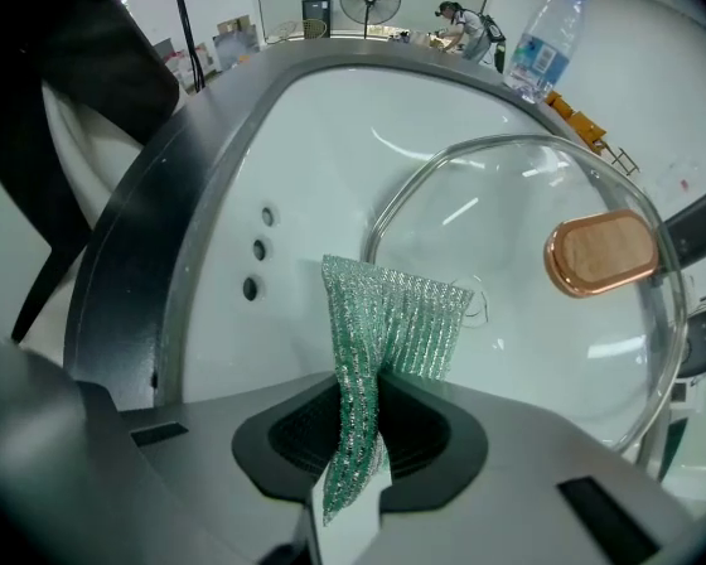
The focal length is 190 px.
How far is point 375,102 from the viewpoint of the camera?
0.492 feet

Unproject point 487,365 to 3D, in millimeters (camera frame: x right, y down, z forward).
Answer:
(155, 98, 181)

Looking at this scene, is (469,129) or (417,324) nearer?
(417,324)

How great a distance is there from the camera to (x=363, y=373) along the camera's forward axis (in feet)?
0.309

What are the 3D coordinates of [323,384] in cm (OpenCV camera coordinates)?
(-1.5, 5.0, 8.7)

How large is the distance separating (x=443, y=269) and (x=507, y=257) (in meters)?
0.087

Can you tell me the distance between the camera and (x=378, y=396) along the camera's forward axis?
0.092 metres

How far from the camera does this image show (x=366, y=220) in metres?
0.176

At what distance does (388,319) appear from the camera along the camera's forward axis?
0.099 meters

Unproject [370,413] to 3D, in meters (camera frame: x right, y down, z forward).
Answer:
(0.008, 0.070, 0.090)

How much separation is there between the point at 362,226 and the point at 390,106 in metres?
0.137

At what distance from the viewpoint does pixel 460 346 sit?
18.8cm

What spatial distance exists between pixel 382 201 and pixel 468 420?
0.181m

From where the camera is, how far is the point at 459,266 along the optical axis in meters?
0.192

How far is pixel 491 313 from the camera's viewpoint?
18.7cm

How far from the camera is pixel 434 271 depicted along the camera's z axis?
190 mm

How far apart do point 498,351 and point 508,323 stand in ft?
0.116

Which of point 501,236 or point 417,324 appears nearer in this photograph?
point 417,324

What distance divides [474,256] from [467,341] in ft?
0.317
